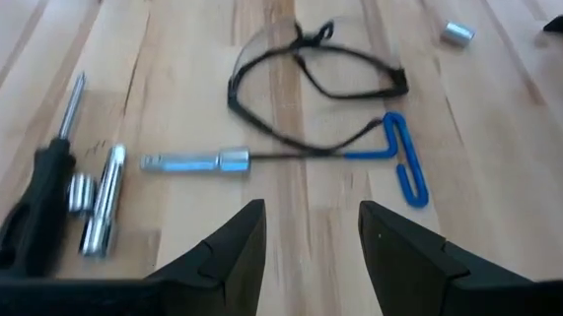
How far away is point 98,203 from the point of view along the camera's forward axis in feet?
0.608

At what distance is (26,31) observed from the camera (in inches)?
10.37

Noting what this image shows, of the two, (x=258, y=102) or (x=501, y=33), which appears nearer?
(x=258, y=102)

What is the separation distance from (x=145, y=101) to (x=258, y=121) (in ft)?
0.283

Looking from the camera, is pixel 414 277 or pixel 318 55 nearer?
pixel 414 277

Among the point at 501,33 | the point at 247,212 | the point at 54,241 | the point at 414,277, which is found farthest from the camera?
the point at 501,33

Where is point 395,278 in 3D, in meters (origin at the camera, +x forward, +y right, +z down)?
(0.078, 0.028, 0.030)

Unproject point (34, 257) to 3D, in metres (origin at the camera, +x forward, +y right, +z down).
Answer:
(0.156, -0.122, 0.049)

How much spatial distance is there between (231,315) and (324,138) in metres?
0.184

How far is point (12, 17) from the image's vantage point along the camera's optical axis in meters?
0.271

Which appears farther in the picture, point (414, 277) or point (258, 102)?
point (258, 102)

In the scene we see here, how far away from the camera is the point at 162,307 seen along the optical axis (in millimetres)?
36

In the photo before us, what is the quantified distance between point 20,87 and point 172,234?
0.166 metres

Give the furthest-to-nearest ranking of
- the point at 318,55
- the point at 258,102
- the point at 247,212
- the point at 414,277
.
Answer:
the point at 318,55 > the point at 258,102 > the point at 247,212 > the point at 414,277

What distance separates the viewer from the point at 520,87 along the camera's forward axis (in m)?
0.286

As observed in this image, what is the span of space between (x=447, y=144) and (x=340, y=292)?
143 mm

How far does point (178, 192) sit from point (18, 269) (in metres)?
0.086

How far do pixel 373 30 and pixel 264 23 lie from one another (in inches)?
4.11

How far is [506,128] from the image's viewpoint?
0.260m

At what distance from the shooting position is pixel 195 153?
0.220 meters

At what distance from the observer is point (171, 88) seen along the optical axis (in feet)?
0.811

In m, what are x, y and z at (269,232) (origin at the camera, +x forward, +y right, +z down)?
(0.196, -0.007, 0.046)

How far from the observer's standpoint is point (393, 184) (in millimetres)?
222
